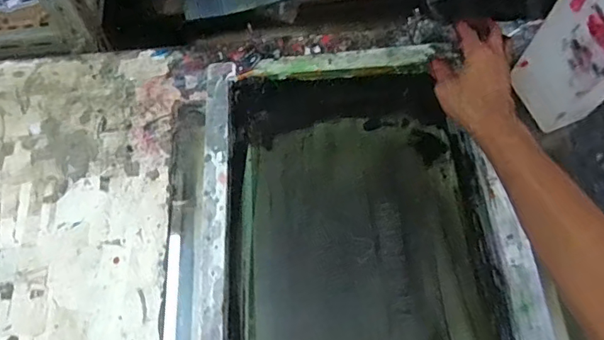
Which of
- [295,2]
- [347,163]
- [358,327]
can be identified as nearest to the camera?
[358,327]

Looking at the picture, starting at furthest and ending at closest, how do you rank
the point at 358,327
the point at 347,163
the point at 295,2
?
1. the point at 295,2
2. the point at 347,163
3. the point at 358,327

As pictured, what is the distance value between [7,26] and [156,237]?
0.395 metres

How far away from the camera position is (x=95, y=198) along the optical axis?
2.109ft

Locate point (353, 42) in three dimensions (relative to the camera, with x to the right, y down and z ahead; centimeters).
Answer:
(7.3, -18.3, 71.5)

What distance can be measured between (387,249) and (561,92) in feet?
0.886

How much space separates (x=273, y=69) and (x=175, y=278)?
30.0 cm

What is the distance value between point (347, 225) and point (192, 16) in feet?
1.907

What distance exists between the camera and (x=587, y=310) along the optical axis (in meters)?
0.421

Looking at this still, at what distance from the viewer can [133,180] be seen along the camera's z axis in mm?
651

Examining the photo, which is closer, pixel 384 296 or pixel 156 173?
pixel 384 296

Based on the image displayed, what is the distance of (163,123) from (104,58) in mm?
149

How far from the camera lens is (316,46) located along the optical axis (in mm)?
713

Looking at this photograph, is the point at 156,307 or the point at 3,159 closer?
the point at 156,307

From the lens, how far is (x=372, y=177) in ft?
2.022

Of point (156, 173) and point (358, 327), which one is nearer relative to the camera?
point (358, 327)

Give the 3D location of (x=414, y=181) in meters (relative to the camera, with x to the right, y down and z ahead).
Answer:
(0.137, 0.014, 0.615)

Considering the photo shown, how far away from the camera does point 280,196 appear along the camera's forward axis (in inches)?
24.27

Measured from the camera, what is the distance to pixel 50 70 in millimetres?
716

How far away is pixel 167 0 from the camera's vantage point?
93.3 cm

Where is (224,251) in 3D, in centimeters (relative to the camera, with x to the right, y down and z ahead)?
(-8.8, 9.1, 55.0)

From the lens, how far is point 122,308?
1.946 feet

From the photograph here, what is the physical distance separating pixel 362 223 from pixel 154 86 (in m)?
0.355
